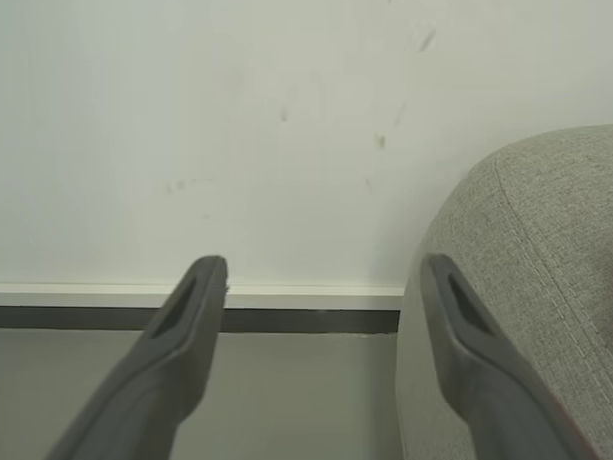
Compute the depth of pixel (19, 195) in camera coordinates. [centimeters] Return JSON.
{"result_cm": 50.0}
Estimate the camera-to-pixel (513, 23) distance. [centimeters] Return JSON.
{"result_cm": 38.0}
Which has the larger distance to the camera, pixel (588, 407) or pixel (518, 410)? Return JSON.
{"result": "pixel (588, 407)"}
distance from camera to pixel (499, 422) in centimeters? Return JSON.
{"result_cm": 7.0}
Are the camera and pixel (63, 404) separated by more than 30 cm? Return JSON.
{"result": true}
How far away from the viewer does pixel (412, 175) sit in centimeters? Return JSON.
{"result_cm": 46.1}
